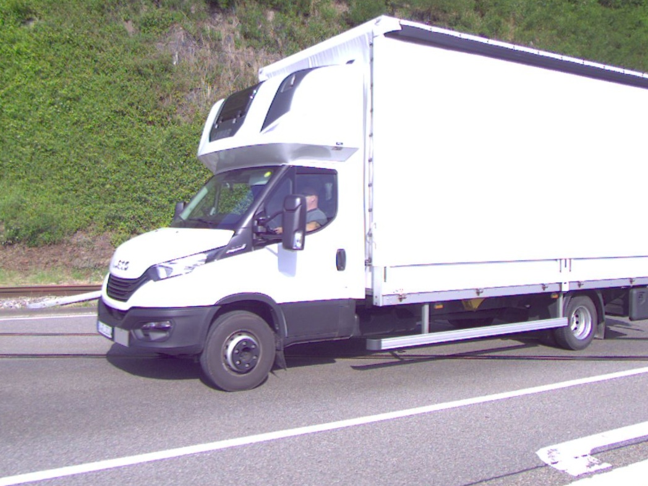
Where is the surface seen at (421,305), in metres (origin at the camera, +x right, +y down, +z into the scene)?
(1.17, 0.73, 7.64)

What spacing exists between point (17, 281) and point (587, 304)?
13.1 metres

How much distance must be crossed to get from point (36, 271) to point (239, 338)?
12290 mm

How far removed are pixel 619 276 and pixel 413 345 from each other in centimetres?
299

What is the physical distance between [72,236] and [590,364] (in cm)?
1423

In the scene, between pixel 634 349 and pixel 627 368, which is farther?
pixel 634 349

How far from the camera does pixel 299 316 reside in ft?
19.8

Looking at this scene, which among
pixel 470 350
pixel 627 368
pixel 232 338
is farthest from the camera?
pixel 470 350

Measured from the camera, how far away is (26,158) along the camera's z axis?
62.7ft

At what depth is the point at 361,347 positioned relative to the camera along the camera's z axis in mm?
8140

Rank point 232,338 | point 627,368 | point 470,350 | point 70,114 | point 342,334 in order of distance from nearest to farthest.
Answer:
point 232,338 < point 342,334 < point 627,368 < point 470,350 < point 70,114

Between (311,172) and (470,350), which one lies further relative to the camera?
(470,350)

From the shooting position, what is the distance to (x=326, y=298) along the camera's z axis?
6244 mm

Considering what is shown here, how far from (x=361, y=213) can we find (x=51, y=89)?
19.6 metres

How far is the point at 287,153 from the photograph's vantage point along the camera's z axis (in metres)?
6.80

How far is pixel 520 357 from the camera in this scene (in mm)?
8064

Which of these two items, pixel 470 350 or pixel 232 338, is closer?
pixel 232 338

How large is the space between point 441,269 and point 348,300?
3.80 ft

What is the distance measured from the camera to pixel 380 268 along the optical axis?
6700mm

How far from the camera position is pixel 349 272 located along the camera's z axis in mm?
6423

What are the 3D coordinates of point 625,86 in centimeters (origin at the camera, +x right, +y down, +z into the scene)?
(410, -207, 878)

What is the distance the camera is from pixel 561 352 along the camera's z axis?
8.39 m

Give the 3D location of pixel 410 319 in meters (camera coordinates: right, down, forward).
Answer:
(0.98, 0.84, 7.18)
